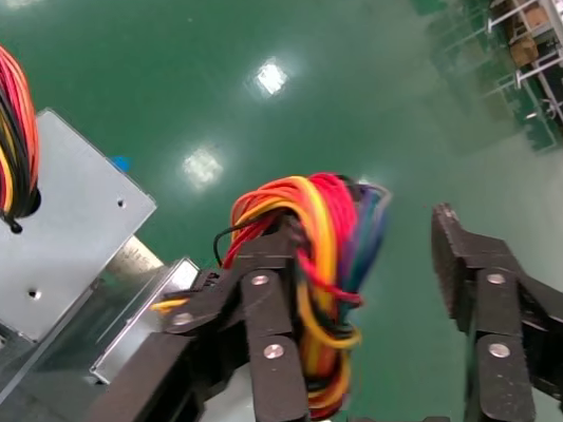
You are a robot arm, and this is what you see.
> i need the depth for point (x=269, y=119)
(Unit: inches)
72.4 in
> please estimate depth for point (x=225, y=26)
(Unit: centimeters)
181.5 cm
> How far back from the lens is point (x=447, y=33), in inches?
163.5 in
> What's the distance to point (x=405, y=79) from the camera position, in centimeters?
304.2 cm
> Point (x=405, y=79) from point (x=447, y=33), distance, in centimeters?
153.3 cm
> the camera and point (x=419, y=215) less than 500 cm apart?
yes
